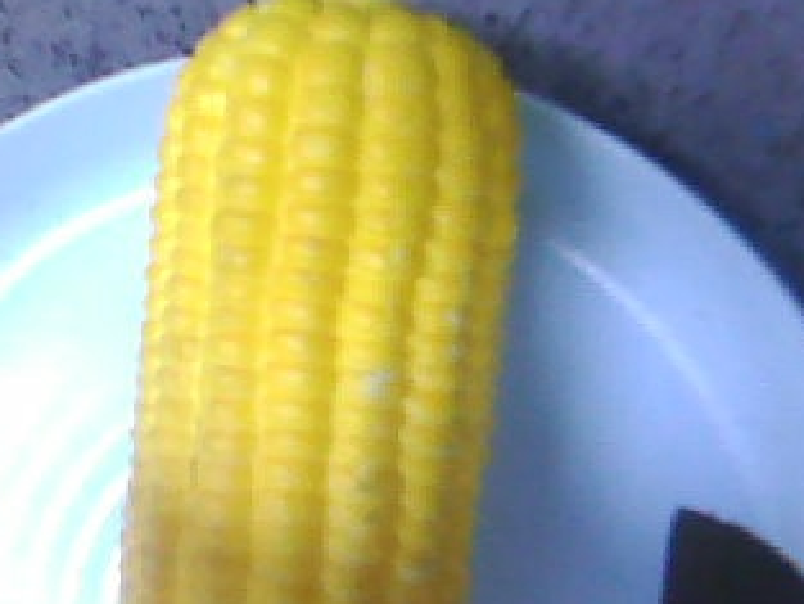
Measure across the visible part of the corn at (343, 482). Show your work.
Real span ~ 4.5 cm
Endpoints: (133, 463), (476, 495)
Span in the image = sqrt((476 - 133)**2 + (495 - 463)**2) = 344 px
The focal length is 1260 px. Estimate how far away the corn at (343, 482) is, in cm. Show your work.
Distance from the camera = focal length * real span / span in the image = 1260 * 4.5 / 344 = 16.5 cm
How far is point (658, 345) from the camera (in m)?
0.19
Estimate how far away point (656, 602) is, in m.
0.19
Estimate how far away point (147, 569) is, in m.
0.17
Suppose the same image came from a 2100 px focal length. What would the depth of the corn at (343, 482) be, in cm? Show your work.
Distance from the camera = focal length * real span / span in the image = 2100 * 4.5 / 344 = 27.5 cm
